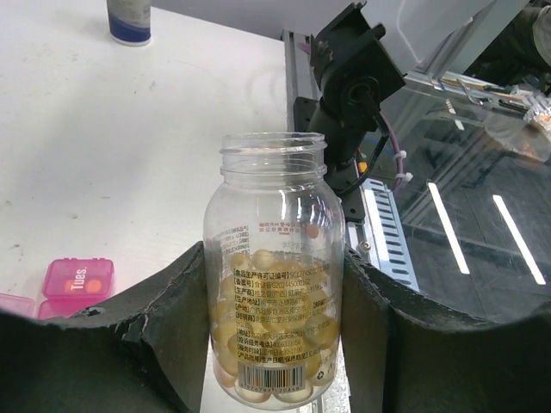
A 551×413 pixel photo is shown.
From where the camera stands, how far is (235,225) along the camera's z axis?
10.2 cm

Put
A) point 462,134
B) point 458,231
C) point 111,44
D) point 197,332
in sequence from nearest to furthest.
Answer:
point 197,332, point 458,231, point 111,44, point 462,134

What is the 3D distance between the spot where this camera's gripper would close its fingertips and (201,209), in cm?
17.5

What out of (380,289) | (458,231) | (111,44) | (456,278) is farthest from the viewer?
(111,44)

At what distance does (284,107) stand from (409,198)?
196 mm

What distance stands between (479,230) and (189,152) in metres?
0.34

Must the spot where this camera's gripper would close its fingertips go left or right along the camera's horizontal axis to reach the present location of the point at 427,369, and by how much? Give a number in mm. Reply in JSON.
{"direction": "right", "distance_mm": 25}

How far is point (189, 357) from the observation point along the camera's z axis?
4.00 inches

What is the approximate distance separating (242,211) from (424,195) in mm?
367

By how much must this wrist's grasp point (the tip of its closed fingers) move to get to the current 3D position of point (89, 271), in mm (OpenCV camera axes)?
(-126, 24, 77)

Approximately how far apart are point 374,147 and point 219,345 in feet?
1.23

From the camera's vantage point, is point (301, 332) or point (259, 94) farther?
point (259, 94)

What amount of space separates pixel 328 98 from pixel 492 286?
258 mm

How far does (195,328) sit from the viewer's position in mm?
107

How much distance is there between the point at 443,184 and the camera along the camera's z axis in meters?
0.44

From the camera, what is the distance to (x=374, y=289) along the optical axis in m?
0.09

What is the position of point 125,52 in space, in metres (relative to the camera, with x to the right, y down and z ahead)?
(-0.191, -0.199, 0.423)

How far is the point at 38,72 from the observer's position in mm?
360

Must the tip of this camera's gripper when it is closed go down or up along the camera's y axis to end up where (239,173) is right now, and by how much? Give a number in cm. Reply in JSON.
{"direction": "up", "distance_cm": 2.9}

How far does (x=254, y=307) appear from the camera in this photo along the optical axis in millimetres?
104

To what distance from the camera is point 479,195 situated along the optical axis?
0.44 metres

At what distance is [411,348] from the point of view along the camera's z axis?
0.199ft

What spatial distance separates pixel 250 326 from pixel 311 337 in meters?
0.02

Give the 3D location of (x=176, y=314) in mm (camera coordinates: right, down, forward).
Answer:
(-26, 27, 88)

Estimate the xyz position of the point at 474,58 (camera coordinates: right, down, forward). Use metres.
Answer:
(0.398, -0.302, 0.667)

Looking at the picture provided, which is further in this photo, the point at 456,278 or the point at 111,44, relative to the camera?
the point at 111,44

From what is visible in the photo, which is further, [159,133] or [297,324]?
[159,133]
